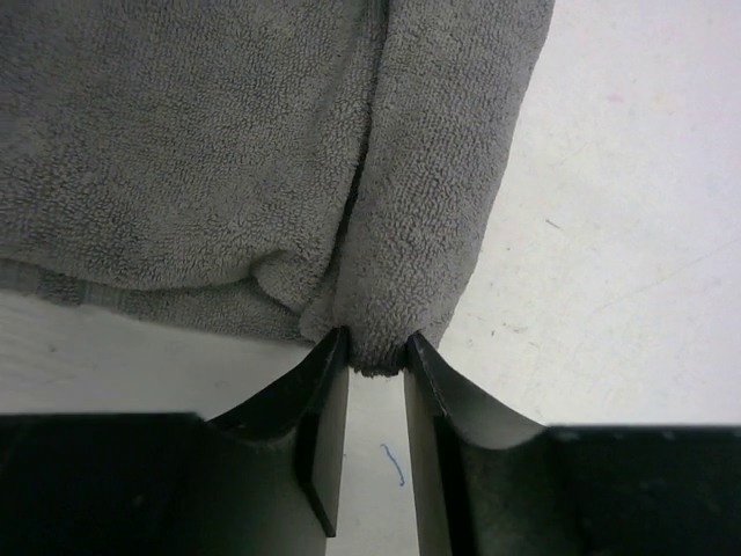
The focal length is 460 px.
How far forward along the gripper's axis does the grey towel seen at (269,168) sit relative to the gripper's fingertips? Report lengths in centimeters. 5.3 centimeters
Does the grey towel lie on the left-hand or right-hand side of the gripper? Left
